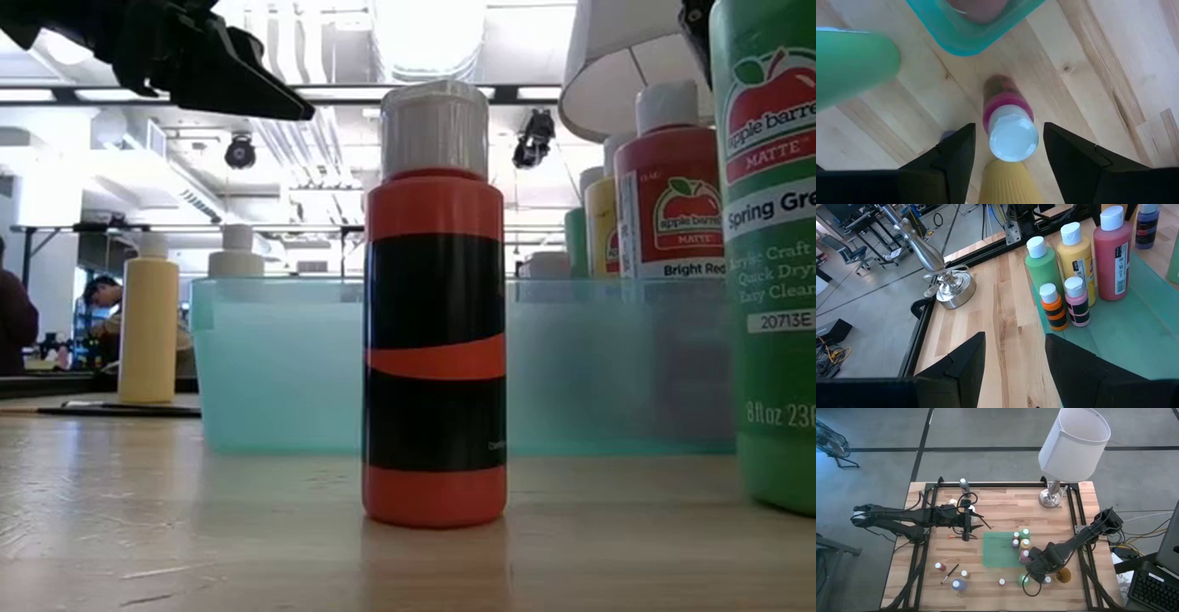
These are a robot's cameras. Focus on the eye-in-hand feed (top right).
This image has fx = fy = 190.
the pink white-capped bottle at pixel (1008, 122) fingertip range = 1.6 centimetres
